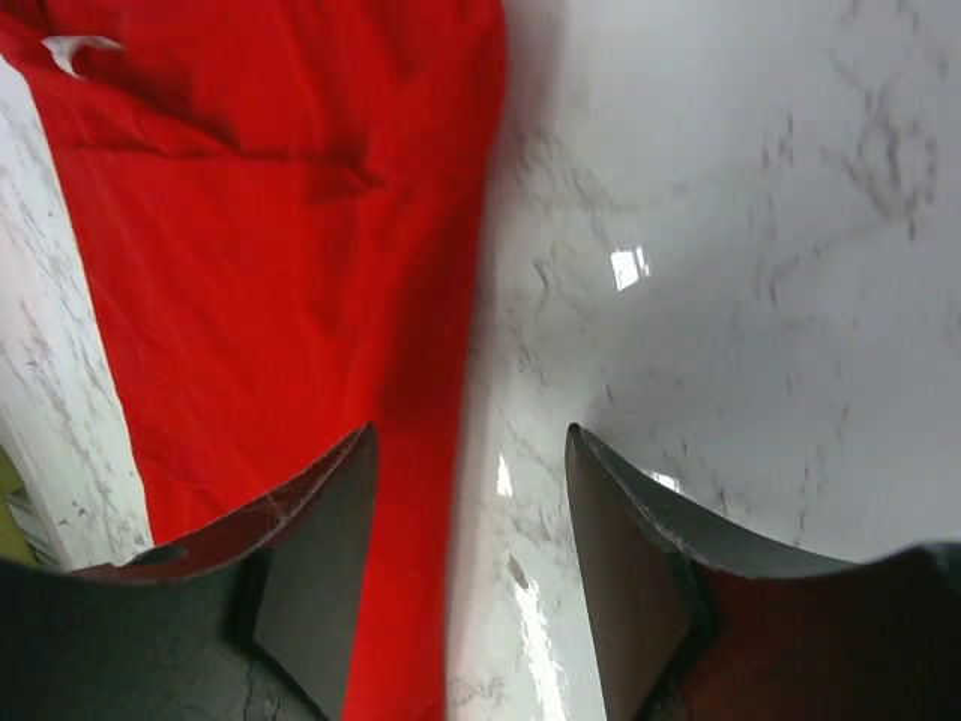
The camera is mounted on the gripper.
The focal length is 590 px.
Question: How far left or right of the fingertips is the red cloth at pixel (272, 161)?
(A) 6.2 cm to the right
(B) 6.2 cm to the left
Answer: B

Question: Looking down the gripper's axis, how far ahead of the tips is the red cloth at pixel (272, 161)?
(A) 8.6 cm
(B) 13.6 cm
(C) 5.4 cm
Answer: A

